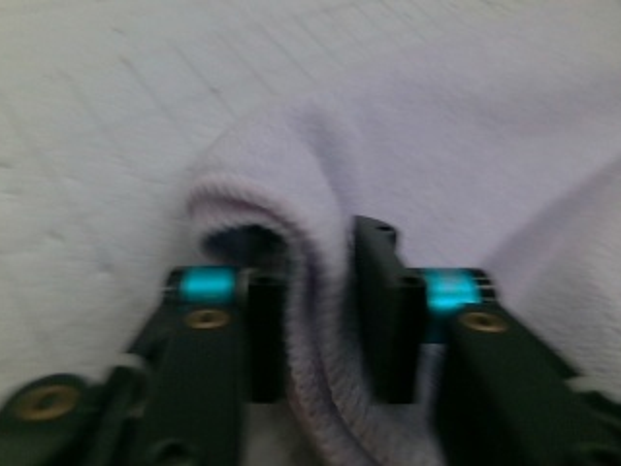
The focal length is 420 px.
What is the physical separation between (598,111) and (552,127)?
0.043 m

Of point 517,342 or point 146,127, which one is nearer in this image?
point 517,342

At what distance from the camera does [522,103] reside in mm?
199

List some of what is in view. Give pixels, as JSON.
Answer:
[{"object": "towel", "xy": [274, 183]}]

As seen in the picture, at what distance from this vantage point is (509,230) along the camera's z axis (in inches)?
5.80

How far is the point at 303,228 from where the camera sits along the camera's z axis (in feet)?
0.291

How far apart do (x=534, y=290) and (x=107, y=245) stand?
0.392ft

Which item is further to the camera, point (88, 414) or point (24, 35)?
point (24, 35)

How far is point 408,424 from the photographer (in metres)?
0.085

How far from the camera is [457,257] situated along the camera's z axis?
12.6 centimetres

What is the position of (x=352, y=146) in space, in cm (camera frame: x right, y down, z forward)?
(1.3, -2.9, 14.1)

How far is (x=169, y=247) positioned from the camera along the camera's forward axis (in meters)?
0.103

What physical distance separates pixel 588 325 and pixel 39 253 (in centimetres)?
13.9

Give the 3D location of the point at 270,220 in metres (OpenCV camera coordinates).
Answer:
(-0.009, -0.003, 0.089)

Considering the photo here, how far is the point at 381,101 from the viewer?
16.6 centimetres

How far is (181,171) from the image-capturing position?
0.392 ft

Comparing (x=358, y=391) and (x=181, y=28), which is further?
(x=181, y=28)

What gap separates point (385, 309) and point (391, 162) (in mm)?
79
